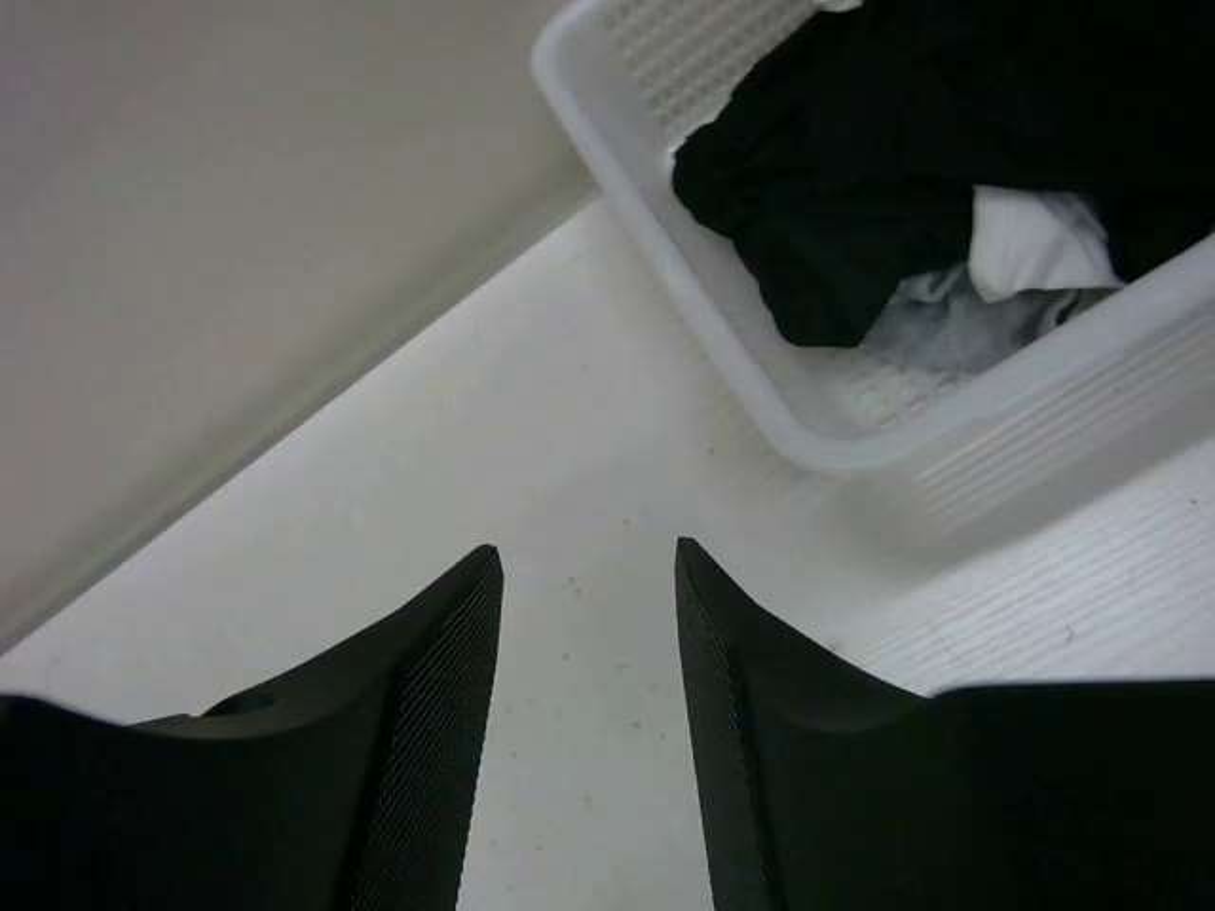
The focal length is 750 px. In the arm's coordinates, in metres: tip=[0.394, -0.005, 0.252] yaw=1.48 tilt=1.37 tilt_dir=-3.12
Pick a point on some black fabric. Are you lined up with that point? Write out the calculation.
Black fabric: at (841, 160)
Spot straight below the gripper: (848, 710)
Offset right in the picture: about 0.050 m
Offset up in the picture: about 0.241 m
Picture right, in the arm's axes = (cos(yaw), sin(yaw)) = (cos(1.48), sin(1.48)) = (0.091, 0.996)
Picture up, in the arm's axes = (-sin(yaw), cos(yaw)) = (-0.996, 0.091)
Move = offset right * picture right + offset up * picture up = 0.050 * (0.091, 0.996) + 0.241 * (-0.996, 0.091) = (-0.235, 0.072) m
New position = tip + move = (0.394, -0.005) + (-0.235, 0.072) = (0.159, 0.067) m
Distance to move = sqrt((-0.235)^2 + 0.072^2) = 0.246 m
Lined up (within 0.02 m)? 0.246 >= 0.02, so no
